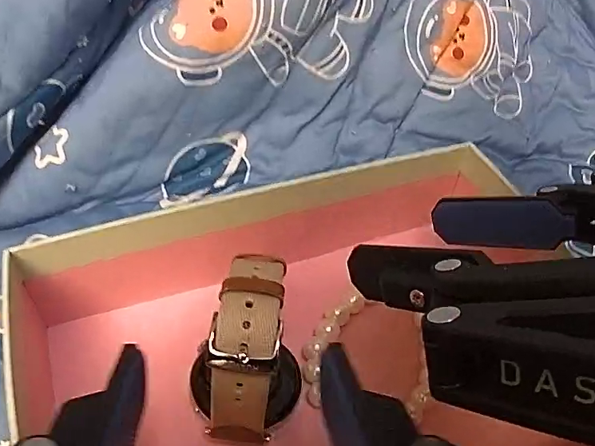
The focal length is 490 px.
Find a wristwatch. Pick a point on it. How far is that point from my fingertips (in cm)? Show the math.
Where the fingertips would meet: at (227, 356), depth ≈ 13.1 cm
Wristwatch: at (246, 331), depth ≈ 12.8 cm
Forward = object depth − fingertip depth = 12.8 − 13.1 = -0.3 cm
Right of the fingertips ≈ 0.5 cm
Down from the fingertips ≈ -0.8 cm
Straight-line distance = √(forward² + right² + down²) = √((-0.3)² + 0.5² + (-0.8)²) = 1.0 cm
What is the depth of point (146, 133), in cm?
22.8
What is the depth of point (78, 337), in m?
0.187
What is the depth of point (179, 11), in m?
0.213
